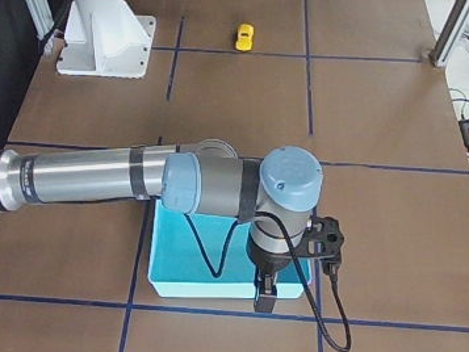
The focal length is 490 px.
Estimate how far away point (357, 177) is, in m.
1.215
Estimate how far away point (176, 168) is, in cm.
58.6
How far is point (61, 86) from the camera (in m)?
1.396
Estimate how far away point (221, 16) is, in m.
1.576
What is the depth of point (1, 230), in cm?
112.3
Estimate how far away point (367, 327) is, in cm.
99.8
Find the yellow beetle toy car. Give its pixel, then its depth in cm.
(245, 38), 147.0 cm
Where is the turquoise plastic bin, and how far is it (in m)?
(192, 256), 1.073 m
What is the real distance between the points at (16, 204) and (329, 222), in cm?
47.2
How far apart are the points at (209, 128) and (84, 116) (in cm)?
34.5
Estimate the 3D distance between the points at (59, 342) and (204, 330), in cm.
29.3
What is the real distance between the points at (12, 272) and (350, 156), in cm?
85.3
